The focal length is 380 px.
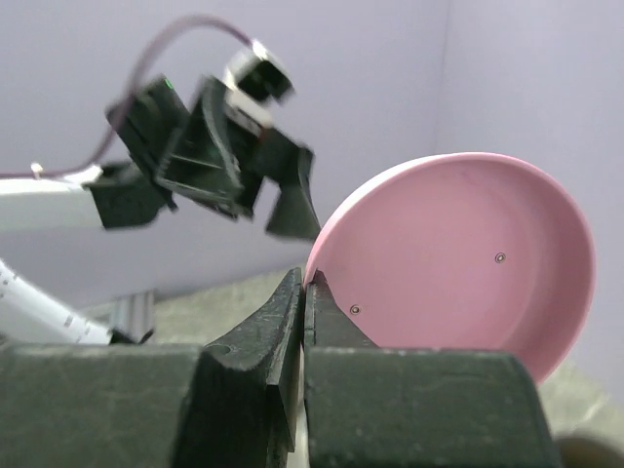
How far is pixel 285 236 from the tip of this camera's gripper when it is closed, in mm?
205

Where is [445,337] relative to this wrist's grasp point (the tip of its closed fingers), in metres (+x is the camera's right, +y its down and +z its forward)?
(0.061, 0.028, 0.019)

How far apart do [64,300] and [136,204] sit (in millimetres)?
575

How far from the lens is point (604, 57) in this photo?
531 millimetres

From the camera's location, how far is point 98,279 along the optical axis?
825 mm

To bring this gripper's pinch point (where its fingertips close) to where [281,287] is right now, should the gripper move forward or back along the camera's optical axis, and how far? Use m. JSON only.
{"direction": "back", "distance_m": 0.025}

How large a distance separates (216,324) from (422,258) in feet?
2.360

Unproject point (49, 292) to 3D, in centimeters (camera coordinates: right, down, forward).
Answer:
(-56.8, 12.6, 79.7)

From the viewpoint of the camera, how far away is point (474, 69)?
0.767m

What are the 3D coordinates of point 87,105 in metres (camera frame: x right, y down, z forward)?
(-0.399, -0.217, 0.652)

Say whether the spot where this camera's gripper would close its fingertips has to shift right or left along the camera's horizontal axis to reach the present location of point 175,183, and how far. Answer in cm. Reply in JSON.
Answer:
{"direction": "left", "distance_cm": 10.6}

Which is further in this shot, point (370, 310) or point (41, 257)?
point (41, 257)

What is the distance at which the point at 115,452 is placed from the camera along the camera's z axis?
0.094ft

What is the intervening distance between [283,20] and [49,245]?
625mm

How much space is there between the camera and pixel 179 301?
86.3 cm

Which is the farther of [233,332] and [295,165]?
[295,165]

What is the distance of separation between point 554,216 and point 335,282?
85 millimetres

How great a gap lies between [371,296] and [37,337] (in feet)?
1.669

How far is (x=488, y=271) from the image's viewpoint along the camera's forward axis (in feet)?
0.526

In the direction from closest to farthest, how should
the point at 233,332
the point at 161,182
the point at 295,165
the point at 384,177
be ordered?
the point at 233,332 < the point at 384,177 < the point at 161,182 < the point at 295,165

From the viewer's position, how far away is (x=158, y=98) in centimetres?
37.3

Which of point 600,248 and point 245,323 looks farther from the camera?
point 600,248

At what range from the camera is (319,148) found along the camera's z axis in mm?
845

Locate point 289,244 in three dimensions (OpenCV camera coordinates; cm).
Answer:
(-7.4, 3.0, 94.0)

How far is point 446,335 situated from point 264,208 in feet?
2.406

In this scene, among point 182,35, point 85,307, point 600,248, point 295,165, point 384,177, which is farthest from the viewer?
point 85,307

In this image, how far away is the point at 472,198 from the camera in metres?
0.145
